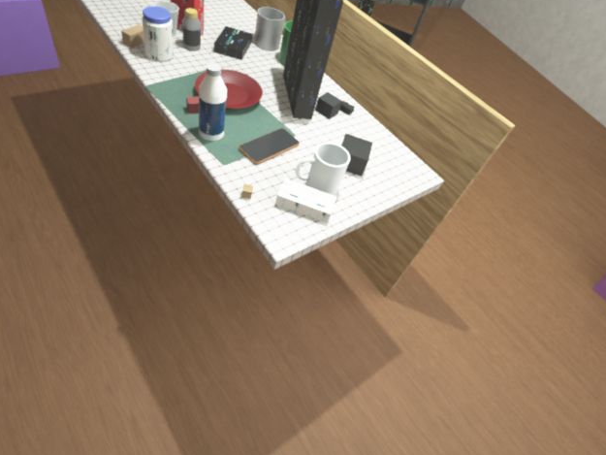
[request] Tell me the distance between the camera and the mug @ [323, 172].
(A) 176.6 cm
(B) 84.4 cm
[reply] (B) 84.4 cm
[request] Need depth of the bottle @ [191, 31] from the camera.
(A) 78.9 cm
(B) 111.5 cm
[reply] (B) 111.5 cm
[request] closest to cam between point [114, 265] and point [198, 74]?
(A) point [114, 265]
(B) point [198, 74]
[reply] (B) point [198, 74]
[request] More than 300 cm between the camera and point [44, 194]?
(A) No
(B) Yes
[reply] (A) No
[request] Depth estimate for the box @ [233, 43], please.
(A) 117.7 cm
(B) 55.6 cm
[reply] (A) 117.7 cm
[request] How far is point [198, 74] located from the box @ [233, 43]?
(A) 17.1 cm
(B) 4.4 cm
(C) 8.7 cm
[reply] (A) 17.1 cm
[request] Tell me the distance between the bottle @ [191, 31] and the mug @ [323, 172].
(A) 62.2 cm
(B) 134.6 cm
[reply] (A) 62.2 cm
